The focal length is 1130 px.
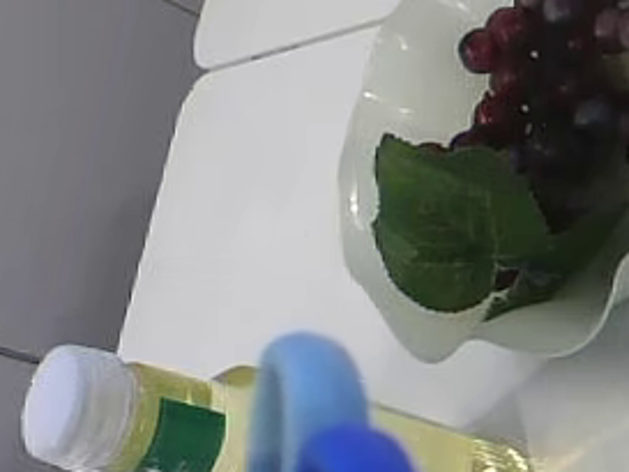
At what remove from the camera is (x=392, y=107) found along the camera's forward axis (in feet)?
1.786

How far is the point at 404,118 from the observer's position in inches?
21.40

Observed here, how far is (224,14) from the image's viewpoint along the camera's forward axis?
2.675 ft

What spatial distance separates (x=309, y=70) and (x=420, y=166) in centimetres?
28.0

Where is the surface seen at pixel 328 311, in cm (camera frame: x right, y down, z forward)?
(0.7, 4.1, 60.8)

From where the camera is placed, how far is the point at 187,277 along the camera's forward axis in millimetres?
742

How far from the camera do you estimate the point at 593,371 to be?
1.504ft

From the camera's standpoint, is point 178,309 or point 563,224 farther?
point 178,309

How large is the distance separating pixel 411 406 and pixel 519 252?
13.1cm

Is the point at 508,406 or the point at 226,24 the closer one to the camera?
the point at 508,406

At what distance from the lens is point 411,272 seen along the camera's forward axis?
0.453 meters

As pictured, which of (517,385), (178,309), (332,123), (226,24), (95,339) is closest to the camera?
(517,385)

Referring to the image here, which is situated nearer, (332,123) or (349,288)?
(349,288)

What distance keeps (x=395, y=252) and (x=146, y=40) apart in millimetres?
824

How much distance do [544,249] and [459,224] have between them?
0.033 m

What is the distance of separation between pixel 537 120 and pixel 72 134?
0.772m

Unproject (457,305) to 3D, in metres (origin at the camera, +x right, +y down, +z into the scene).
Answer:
(0.056, 0.028, 0.451)

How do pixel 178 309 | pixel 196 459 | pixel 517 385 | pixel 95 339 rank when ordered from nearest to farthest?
pixel 196 459
pixel 517 385
pixel 178 309
pixel 95 339

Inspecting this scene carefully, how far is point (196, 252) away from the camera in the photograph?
2.430ft

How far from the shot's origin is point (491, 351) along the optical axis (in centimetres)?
50.6

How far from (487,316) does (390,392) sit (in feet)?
0.371

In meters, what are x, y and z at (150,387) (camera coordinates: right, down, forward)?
(-0.055, 0.051, 0.375)

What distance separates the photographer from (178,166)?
800 mm
